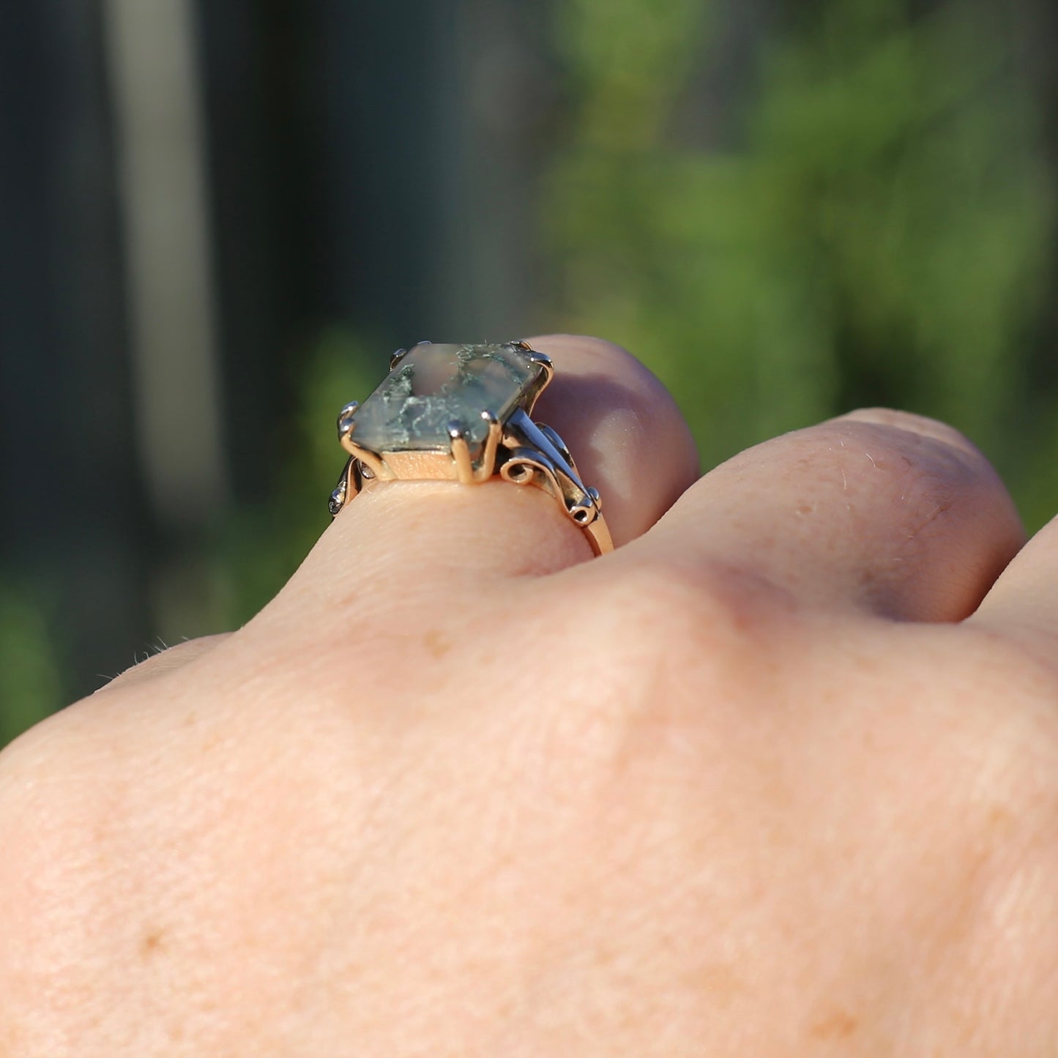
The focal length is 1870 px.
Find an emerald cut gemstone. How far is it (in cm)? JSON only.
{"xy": [444, 396], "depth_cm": 12.6}
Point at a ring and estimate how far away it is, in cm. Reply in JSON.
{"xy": [463, 428], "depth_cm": 12.4}
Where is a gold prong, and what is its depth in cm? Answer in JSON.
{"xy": [489, 447], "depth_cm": 12.5}
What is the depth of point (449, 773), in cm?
10.9
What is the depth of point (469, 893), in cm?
10.6
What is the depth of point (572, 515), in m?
0.126
